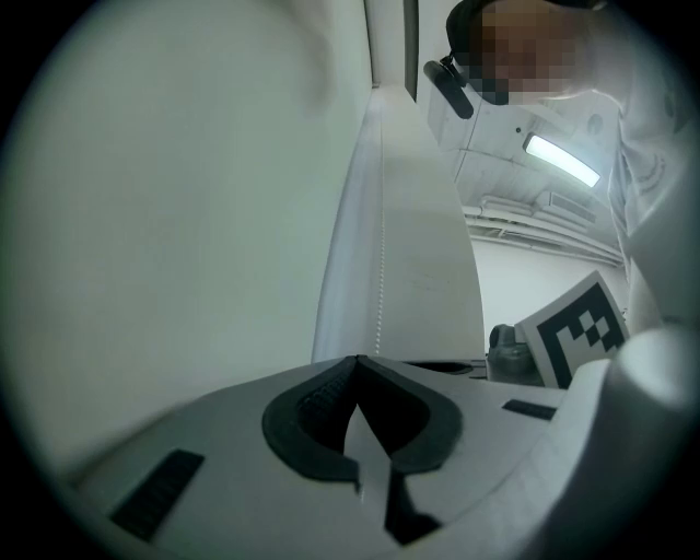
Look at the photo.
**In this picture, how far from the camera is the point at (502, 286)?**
around 1.575 m

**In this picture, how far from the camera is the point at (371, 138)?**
around 0.360 m

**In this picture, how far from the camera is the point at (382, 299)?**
around 0.204 m

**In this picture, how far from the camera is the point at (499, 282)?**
around 1.599 m

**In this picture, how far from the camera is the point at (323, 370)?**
around 0.085 m

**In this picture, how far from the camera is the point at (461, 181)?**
around 1.500 m

